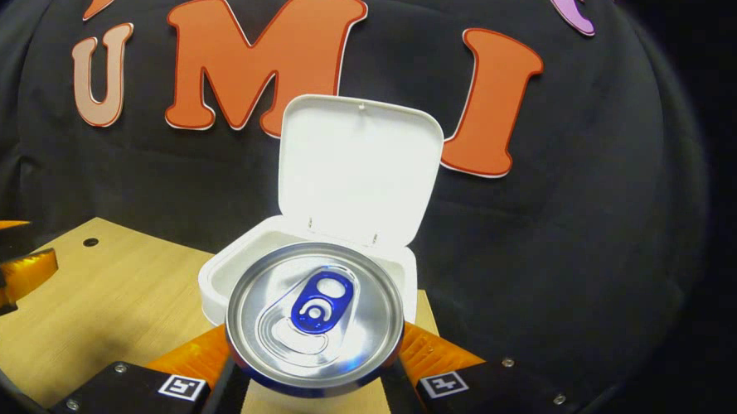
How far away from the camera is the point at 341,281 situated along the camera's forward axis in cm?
10.2

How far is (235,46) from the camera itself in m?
0.32

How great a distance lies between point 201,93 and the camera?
353 millimetres

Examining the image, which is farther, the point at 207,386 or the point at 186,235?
the point at 186,235

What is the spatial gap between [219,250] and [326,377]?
62.5 centimetres

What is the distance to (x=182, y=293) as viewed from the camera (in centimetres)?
43.7

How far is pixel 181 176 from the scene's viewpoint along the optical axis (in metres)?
0.46

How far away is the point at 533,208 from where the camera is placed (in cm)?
48.4

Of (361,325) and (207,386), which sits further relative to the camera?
(361,325)

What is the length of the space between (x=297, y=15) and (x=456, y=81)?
27.6cm

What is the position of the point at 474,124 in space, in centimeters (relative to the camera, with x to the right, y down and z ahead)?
(18.8, -15.4, 40.9)

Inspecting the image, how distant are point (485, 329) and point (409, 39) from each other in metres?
0.71

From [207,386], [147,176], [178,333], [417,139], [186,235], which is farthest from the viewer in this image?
[186,235]

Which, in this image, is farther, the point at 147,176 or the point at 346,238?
the point at 147,176

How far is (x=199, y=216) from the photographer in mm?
524

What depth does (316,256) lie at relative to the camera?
106 millimetres

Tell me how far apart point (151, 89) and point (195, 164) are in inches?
8.15

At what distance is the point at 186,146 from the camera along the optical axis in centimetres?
41.6

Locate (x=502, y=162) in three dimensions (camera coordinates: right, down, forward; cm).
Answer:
(25.5, -8.9, 44.5)

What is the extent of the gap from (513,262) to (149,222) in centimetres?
93.3

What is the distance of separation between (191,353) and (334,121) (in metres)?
0.28

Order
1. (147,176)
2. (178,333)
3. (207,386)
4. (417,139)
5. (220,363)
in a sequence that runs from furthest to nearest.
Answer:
(147,176), (178,333), (417,139), (220,363), (207,386)

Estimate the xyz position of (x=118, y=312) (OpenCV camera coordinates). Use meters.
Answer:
(-0.482, 0.257, 0.310)
